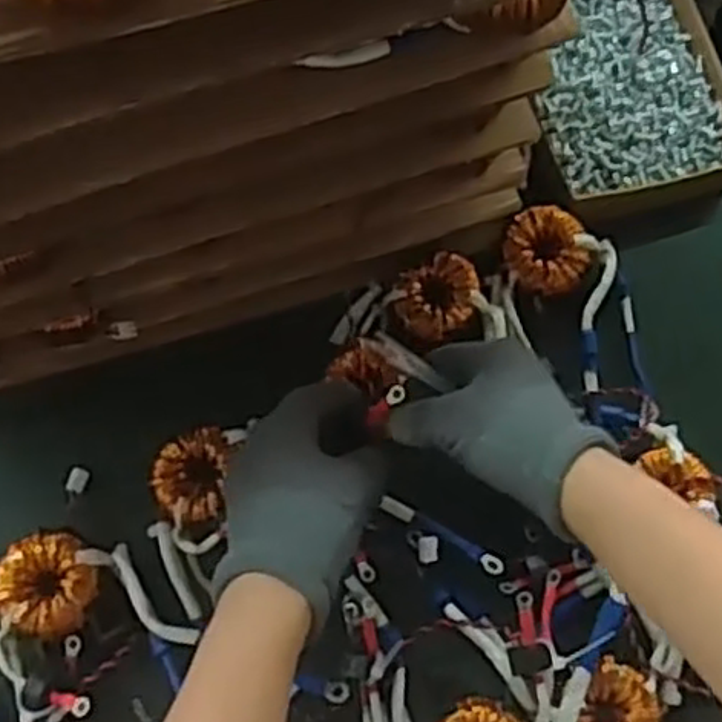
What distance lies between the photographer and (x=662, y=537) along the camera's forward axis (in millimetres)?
428

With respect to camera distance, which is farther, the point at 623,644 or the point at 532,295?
the point at 532,295

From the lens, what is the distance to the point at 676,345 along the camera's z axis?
0.636 meters

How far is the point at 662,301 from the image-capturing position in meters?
0.640

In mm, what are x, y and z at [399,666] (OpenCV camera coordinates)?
(24, 177, 581)

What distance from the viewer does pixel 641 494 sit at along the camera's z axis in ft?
1.439

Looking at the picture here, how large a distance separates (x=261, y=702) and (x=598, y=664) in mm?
218

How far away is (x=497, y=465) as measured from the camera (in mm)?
472

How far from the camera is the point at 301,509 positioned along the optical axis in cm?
48.1

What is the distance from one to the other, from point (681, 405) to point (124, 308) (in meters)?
0.353

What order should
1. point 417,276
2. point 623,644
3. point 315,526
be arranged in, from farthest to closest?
point 417,276 > point 623,644 > point 315,526

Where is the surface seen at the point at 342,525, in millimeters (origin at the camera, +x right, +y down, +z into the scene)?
(-8, 79, 484)

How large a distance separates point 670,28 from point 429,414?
36.5 centimetres

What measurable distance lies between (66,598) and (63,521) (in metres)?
0.054

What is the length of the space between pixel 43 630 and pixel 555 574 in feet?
0.961

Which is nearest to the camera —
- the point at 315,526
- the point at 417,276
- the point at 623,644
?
the point at 315,526

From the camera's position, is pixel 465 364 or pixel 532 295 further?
pixel 532 295

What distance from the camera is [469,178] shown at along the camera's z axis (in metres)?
0.569

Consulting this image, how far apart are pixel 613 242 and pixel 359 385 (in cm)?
20.3

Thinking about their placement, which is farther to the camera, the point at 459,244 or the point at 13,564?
the point at 459,244

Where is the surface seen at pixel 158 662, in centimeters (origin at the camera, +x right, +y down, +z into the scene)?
(-11.2, 16.9, 56.8)

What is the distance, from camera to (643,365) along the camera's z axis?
0.633 meters

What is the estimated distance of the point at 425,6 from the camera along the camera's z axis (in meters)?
0.389
